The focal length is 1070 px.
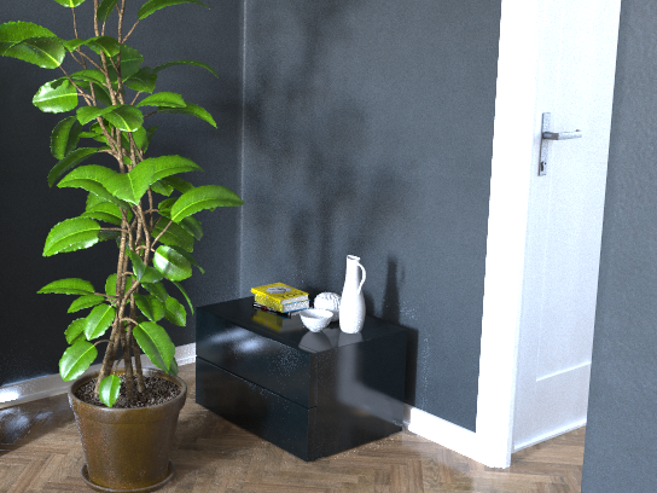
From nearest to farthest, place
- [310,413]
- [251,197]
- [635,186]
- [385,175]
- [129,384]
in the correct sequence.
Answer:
[635,186]
[129,384]
[310,413]
[385,175]
[251,197]

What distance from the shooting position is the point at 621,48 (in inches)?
72.7

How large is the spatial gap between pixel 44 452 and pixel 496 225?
170 cm

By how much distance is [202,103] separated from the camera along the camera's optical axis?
434 centimetres

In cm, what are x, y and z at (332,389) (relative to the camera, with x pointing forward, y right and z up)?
(364, 1, -48)

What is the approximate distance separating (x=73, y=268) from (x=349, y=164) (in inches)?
44.8

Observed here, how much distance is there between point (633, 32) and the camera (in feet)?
5.99

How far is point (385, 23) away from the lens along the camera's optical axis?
3811mm

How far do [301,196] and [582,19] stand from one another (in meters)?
1.28

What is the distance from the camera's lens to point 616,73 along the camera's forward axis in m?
1.86

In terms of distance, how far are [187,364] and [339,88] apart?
1.36m

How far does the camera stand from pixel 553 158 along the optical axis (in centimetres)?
368

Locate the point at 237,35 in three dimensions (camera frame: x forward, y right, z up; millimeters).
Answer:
(4394, -377, 874)

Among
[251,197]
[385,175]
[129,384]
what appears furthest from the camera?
[251,197]

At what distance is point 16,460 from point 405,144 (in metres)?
1.73

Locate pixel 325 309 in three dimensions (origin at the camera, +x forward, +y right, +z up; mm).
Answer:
(3845, -13, -225)

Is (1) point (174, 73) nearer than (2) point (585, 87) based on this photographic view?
No

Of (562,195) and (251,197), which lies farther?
(251,197)

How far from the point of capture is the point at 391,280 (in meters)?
3.97

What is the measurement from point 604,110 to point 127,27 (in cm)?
178

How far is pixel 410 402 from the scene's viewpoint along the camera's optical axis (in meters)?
3.98

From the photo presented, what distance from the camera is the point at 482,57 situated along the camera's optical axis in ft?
11.5

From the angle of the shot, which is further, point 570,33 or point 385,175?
point 385,175
